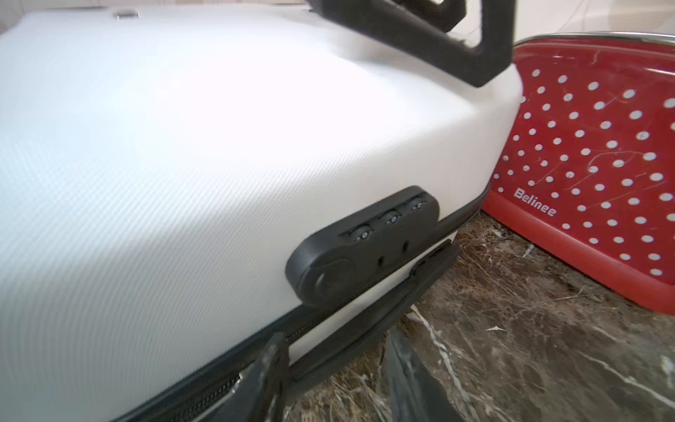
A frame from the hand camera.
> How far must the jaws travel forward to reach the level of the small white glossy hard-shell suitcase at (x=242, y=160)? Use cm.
About 1.2 centimeters
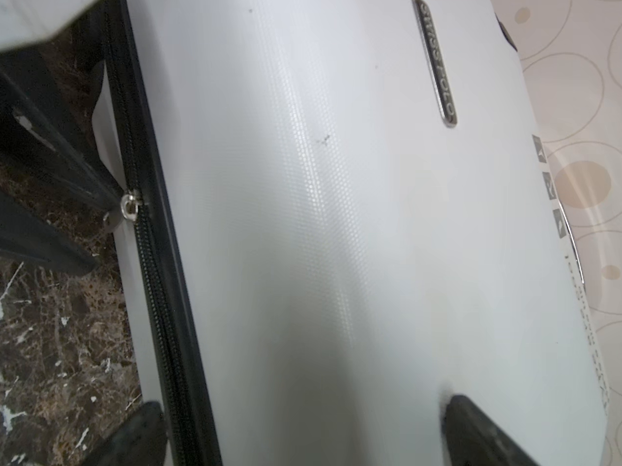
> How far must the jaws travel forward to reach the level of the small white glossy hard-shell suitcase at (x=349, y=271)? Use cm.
About 1.5 centimeters
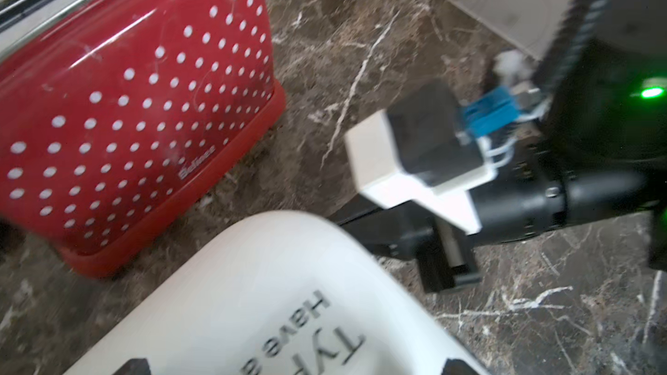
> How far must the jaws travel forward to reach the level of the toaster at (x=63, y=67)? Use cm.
About 11.9 centimeters
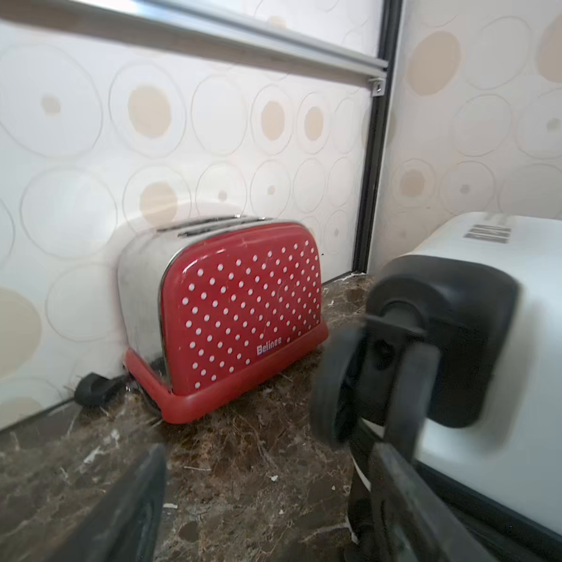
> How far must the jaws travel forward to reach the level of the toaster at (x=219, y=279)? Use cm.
About 24.6 centimeters
